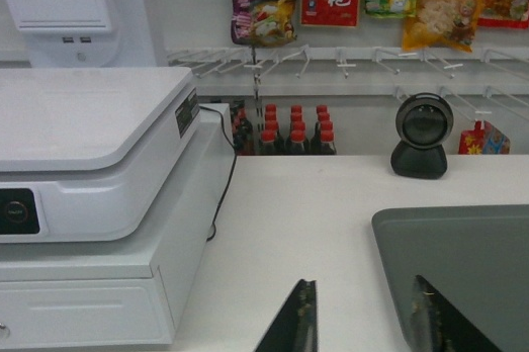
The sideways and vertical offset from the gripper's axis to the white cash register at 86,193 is 182 mm to the left and 78 mm down.
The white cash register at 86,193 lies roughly 272 mm from the fingertips.
